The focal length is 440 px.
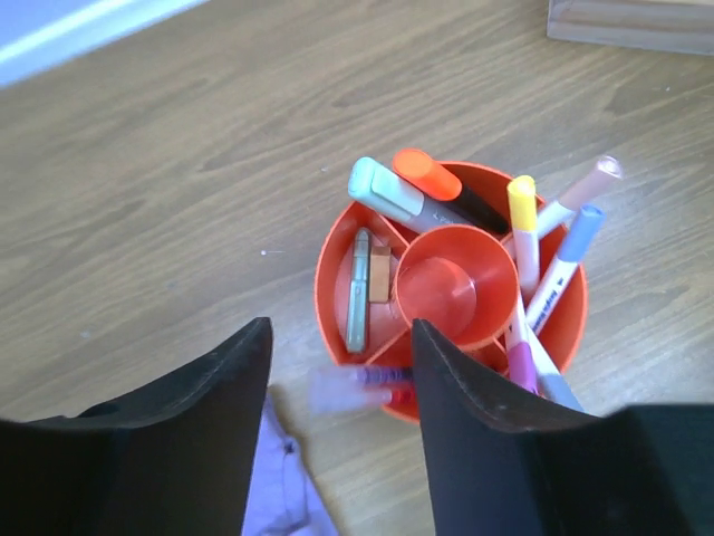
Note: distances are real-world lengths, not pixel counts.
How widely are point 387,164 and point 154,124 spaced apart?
19.9cm

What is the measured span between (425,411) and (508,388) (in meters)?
0.040

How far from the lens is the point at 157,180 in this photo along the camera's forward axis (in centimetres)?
35.8

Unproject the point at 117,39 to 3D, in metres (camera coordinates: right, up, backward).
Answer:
(-0.212, 0.204, -0.378)

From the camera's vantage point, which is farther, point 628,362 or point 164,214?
point 164,214

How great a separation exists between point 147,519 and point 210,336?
28.5cm

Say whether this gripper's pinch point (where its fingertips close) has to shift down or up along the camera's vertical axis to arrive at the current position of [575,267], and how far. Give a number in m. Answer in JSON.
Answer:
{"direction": "up", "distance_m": 0.022}

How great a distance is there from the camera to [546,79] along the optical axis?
0.354 metres

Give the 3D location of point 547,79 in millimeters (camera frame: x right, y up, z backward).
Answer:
(153, 158, -354)

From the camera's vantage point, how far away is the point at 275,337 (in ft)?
1.104

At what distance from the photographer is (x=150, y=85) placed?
14.56 inches

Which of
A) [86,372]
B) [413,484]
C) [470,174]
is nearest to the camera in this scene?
[470,174]

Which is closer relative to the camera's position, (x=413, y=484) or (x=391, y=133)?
(x=413, y=484)

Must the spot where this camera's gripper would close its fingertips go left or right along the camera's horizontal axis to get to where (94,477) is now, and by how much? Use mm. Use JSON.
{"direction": "left", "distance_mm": 26}

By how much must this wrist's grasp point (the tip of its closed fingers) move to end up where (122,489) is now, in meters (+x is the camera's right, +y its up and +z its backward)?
(-0.026, -0.010, 0.091)

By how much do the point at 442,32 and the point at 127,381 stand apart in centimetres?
38.0

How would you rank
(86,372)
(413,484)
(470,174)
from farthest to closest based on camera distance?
(86,372) > (413,484) > (470,174)

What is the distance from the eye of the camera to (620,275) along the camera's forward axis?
0.331m

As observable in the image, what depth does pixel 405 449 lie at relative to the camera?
1.055 feet

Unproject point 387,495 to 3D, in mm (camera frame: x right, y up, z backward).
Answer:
(20, -162, -318)

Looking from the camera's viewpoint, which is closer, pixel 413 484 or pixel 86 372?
pixel 413 484

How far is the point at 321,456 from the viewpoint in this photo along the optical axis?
1.062 feet

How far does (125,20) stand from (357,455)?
416 mm

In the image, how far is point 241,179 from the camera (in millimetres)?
355

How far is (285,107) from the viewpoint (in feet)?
1.185

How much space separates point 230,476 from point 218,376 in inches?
1.04

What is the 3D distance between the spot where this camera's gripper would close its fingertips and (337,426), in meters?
0.201
